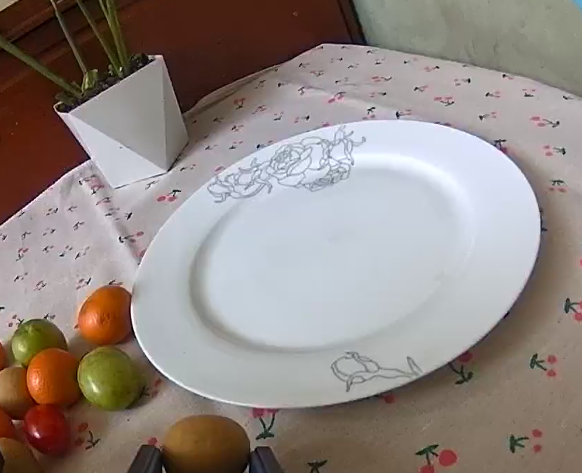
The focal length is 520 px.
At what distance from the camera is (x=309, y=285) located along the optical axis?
23.6cm

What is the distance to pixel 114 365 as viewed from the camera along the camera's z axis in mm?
210

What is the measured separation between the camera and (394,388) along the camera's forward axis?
168 millimetres

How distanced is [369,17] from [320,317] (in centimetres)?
41.6

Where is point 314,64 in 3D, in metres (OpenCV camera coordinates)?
(0.027, -0.166, 0.484)

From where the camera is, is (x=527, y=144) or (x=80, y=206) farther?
(x=80, y=206)

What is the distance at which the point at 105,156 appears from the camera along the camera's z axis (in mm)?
387

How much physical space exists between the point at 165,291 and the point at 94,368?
0.058 m

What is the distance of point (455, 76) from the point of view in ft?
1.198

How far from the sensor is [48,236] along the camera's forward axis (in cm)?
39.2

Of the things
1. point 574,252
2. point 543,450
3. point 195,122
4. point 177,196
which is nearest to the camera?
point 543,450

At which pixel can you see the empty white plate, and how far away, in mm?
(340, 264), 241 mm

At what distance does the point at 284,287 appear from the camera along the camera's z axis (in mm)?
241

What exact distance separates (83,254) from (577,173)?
1.011 ft

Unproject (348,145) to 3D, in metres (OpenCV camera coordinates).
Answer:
(0.035, -0.055, 0.311)

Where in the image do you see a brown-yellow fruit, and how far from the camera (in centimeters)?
(207, 455), 12.4 centimeters

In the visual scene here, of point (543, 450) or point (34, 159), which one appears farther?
point (34, 159)

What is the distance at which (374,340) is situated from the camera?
0.195 meters

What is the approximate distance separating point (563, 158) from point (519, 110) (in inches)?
2.35
